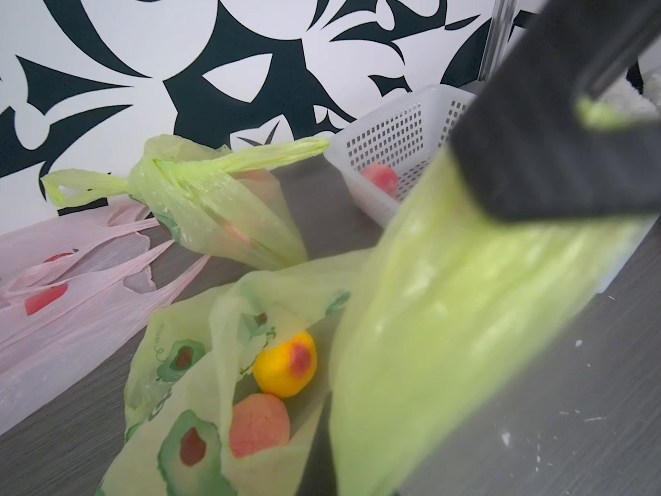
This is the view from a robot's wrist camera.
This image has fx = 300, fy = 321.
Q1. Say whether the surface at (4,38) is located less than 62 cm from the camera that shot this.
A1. yes

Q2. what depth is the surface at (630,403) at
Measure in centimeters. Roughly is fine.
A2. 29 cm

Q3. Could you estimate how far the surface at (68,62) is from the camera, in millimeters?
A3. 386 mm

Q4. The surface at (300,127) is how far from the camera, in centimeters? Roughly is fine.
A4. 59 cm

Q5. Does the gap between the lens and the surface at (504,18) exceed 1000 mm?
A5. no

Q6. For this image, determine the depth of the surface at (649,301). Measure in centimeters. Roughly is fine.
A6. 34 cm

